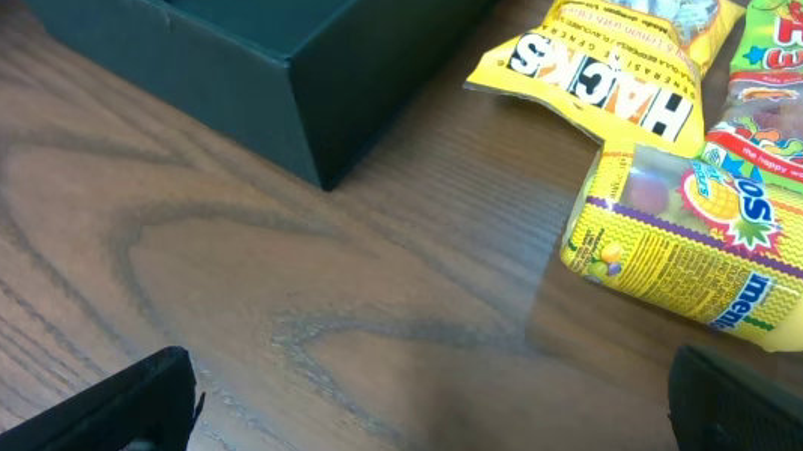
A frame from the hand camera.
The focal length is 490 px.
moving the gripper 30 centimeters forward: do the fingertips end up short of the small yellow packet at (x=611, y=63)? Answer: no
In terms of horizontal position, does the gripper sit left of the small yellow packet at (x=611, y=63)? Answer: yes
